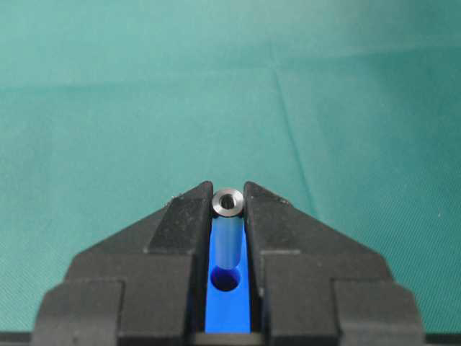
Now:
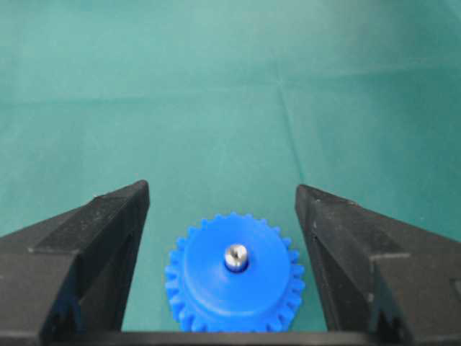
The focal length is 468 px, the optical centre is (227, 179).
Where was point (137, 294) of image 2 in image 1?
hidden
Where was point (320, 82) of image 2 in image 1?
[319, 64]
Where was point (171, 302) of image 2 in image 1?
hidden
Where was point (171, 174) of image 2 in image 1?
[156, 166]
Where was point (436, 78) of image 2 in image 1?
[444, 59]
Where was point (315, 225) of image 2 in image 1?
on the gripper
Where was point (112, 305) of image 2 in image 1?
on the gripper
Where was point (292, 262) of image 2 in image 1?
hidden
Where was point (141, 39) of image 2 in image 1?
[123, 19]
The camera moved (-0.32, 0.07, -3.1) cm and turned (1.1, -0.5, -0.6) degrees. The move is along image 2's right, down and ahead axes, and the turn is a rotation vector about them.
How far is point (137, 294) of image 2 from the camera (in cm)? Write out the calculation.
In image 1: hidden, so can't triangulate
Depth ≈ 28.6 cm
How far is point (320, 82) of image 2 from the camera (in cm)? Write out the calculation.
In image 1: (319, 64)
Lens distortion: small
Corrected for the turn = (319, 64) rotated by (-1.1, 0.5, 0.6) degrees = (324, 74)
Shift in y = 74 - 82 = -8 px, too small to triangulate
Depth ≈ 39.2 cm
